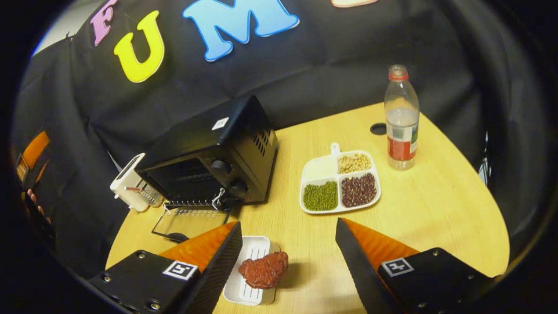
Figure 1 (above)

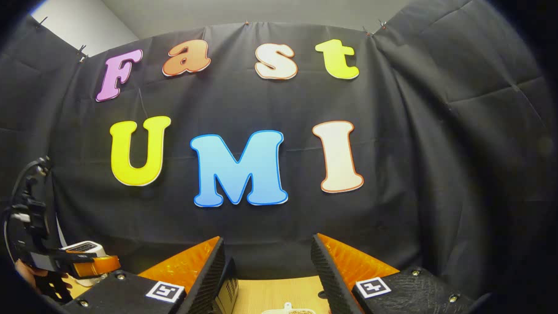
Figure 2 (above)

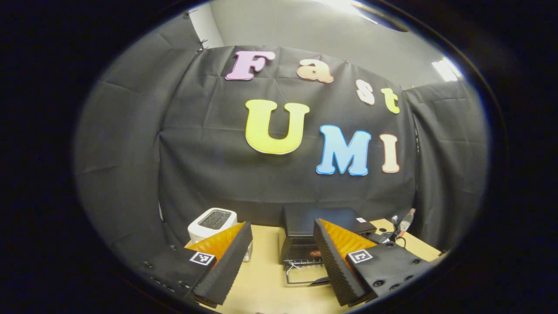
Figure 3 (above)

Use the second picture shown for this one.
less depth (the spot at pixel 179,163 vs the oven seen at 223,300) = The oven seen at 223,300
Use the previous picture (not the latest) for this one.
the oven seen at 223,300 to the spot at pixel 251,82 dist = 83.9 cm
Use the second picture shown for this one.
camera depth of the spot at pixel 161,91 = 68.5 cm
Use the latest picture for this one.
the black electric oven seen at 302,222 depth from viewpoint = 47.3 cm
